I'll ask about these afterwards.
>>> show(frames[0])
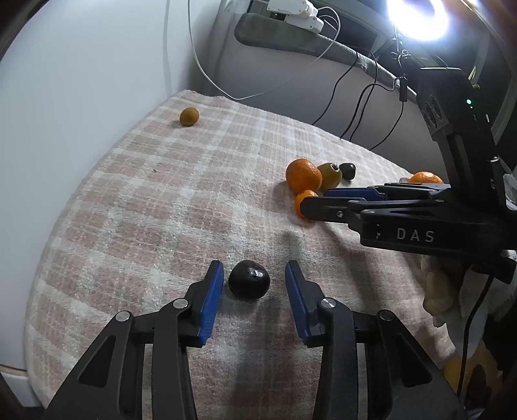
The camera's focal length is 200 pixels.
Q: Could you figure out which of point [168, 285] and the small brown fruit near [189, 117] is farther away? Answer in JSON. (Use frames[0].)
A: {"estimate": "small brown fruit near [189, 117]"}
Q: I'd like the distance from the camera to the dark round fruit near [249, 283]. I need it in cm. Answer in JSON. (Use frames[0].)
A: {"estimate_cm": 11.0}
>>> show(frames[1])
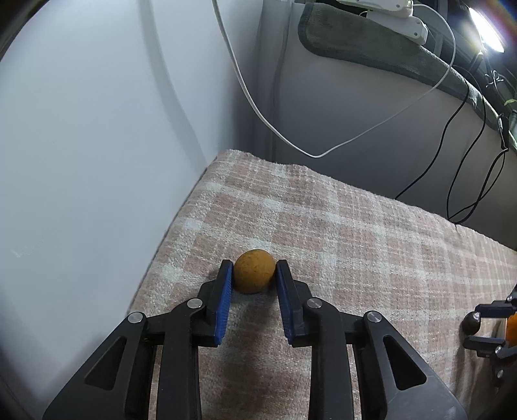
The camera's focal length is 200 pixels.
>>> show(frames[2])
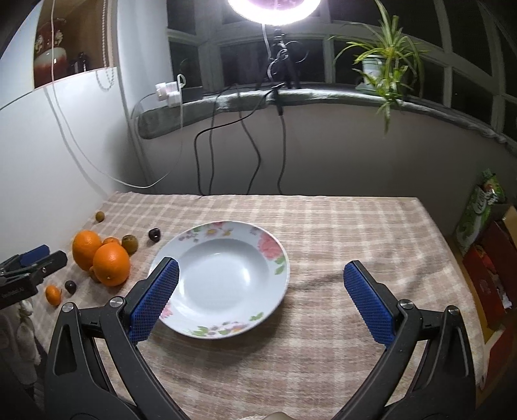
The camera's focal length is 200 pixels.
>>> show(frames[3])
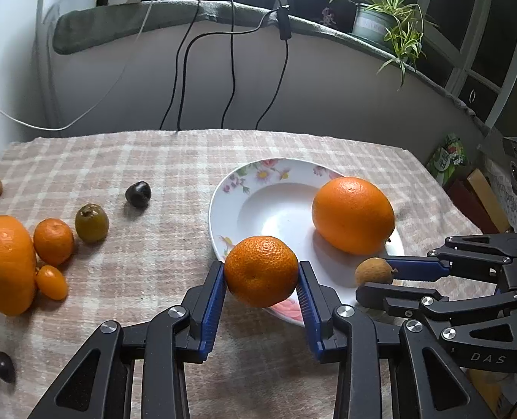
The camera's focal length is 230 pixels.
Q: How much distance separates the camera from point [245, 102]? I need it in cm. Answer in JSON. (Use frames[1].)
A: {"estimate_cm": 23.9}
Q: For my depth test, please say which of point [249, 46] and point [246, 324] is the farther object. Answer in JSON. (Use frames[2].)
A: {"estimate": "point [249, 46]"}
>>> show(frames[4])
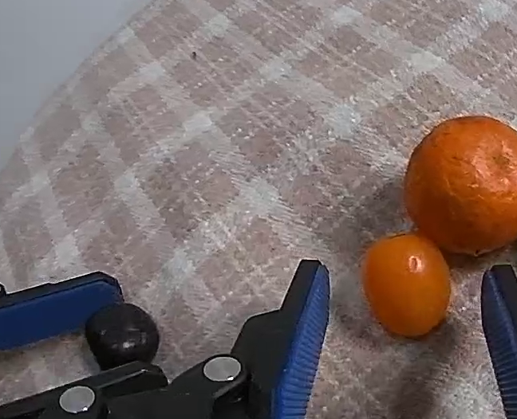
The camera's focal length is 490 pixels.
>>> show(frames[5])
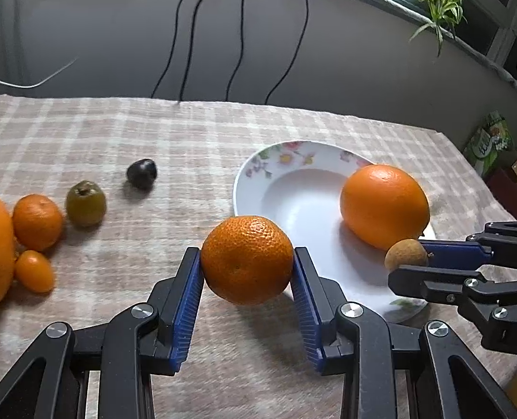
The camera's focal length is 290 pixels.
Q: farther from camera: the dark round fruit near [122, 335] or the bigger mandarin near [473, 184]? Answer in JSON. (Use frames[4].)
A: {"estimate": "dark round fruit"}
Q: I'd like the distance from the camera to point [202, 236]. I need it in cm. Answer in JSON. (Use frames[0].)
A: {"estimate_cm": 13.9}
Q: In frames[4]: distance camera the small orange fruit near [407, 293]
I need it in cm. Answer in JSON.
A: {"estimate_cm": 12.0}
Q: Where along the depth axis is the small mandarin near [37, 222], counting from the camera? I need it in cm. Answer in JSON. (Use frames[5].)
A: {"estimate_cm": 14.7}
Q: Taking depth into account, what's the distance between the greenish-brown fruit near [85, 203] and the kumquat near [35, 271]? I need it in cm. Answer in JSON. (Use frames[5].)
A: {"estimate_cm": 6.0}
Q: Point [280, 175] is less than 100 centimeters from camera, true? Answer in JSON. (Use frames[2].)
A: {"estimate": true}
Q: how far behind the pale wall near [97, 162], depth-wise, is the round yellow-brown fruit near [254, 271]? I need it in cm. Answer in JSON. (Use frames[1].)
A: {"estimate_cm": 4.6}
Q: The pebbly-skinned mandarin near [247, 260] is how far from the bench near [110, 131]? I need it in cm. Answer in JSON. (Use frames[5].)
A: {"estimate_cm": 22.8}
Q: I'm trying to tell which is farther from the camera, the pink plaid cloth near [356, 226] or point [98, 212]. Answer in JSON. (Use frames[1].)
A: {"estimate": "pink plaid cloth near [356, 226]"}
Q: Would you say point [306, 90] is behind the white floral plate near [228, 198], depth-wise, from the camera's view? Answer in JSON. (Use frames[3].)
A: {"estimate": true}
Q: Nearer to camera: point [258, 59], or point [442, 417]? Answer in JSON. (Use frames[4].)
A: {"estimate": "point [442, 417]"}
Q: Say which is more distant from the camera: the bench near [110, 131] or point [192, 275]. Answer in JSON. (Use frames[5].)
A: {"estimate": "bench near [110, 131]"}
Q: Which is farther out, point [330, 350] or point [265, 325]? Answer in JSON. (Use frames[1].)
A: {"estimate": "point [265, 325]"}
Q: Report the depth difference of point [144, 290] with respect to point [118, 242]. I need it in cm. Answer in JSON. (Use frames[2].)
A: {"estimate_cm": -22.1}
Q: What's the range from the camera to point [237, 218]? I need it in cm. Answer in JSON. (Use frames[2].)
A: {"estimate_cm": 35.6}
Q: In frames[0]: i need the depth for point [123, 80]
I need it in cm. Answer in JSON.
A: {"estimate_cm": 14.5}
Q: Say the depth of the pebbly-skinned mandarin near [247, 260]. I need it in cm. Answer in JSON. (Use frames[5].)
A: {"estimate_cm": 10.5}
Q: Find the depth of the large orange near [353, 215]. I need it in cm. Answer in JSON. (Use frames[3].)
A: {"estimate_cm": 17.1}
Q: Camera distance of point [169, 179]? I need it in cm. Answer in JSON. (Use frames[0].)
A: {"estimate_cm": 16.6}
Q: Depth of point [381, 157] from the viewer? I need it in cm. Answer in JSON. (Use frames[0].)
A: {"estimate_cm": 36.4}
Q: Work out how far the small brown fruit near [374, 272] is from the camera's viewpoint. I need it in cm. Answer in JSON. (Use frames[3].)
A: {"estimate_cm": 13.6}
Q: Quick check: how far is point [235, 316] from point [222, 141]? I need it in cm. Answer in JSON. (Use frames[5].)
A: {"estimate_cm": 18.1}
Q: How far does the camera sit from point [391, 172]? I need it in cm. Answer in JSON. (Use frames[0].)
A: {"estimate_cm": 33.2}
